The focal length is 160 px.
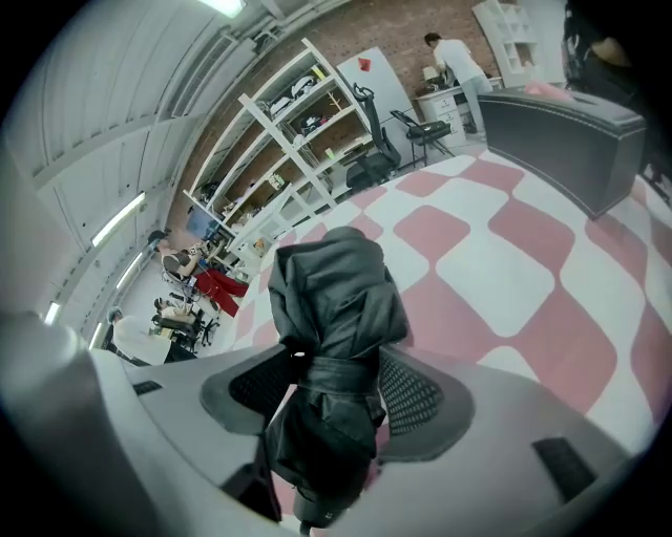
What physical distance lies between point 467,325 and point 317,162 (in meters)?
2.943

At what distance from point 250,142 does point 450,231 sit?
11.116ft

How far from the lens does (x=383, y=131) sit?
1184mm

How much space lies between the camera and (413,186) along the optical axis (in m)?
0.252

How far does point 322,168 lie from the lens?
2.019m

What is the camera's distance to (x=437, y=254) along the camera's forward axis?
0.161 m

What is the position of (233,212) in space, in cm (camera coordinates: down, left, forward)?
(-103.6, 192.8, 263.0)

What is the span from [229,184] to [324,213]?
335.5 cm

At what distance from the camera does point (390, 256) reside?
20.0 cm

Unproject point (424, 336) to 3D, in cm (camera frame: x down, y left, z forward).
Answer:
(6.1, -7.9, 12.4)

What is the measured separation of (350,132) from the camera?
2.071 meters

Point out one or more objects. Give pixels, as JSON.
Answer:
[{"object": "umbrella", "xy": [334, 305]}]

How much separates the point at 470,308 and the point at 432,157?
2487mm

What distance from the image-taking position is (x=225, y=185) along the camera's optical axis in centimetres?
230.6

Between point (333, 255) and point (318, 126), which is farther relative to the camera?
point (318, 126)

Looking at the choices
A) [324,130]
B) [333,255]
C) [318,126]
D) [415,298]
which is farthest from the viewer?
[324,130]

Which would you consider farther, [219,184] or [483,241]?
[219,184]

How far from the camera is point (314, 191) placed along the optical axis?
9.385ft
